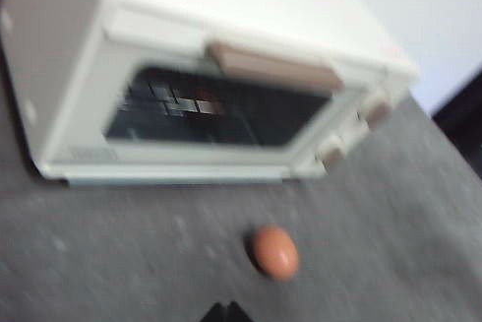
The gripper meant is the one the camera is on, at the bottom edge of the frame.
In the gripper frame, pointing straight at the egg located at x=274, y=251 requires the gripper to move down.
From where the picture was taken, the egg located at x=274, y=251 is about 0.47 m away.
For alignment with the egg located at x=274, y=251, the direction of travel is right.
